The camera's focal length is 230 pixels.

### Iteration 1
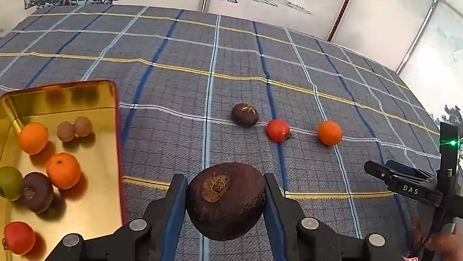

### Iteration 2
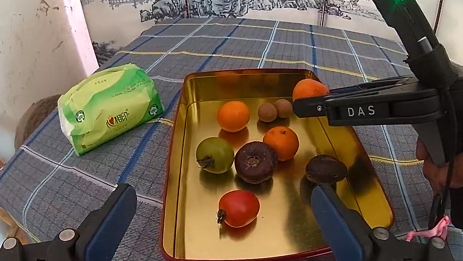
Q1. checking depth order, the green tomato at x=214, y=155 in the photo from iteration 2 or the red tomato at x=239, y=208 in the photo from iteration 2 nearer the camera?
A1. red tomato

